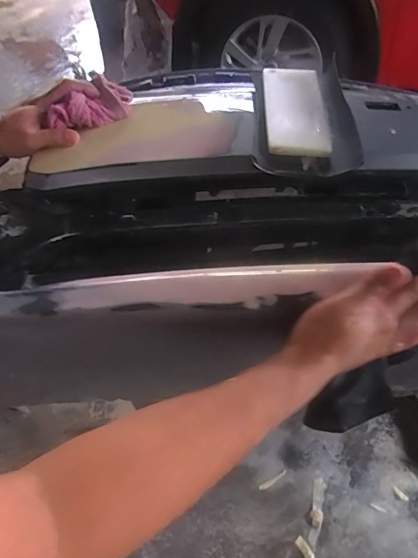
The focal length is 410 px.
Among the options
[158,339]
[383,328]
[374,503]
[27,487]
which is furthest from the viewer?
[374,503]

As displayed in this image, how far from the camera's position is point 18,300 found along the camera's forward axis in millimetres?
389

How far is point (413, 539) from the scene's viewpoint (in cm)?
103.9

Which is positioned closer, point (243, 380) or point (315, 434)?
point (243, 380)

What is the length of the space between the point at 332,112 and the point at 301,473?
962 millimetres

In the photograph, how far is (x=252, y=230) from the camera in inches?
18.26

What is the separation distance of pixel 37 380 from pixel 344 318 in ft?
1.082

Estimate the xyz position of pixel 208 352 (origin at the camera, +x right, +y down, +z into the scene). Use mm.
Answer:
(-1, 78, 434)

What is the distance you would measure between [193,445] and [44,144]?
429 mm

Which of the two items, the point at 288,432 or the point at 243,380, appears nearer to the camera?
the point at 243,380

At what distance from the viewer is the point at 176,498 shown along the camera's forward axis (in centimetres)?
27.6

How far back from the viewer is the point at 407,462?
3.774ft

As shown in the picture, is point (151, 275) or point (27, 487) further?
point (151, 275)

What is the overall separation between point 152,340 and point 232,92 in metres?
0.523

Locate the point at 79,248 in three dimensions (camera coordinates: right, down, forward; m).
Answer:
(-0.146, -0.034, 0.467)

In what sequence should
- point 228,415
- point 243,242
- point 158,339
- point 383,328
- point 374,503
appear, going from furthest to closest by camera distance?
point 374,503 > point 243,242 > point 158,339 > point 383,328 > point 228,415

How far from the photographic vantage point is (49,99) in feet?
1.755

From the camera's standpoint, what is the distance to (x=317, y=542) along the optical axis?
1.029 meters

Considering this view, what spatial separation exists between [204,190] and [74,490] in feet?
1.173

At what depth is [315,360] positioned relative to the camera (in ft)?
1.110

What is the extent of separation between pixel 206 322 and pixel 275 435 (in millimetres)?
914

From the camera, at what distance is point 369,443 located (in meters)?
1.178

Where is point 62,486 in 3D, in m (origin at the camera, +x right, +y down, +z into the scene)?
(-0.095, 0.135, 0.268)
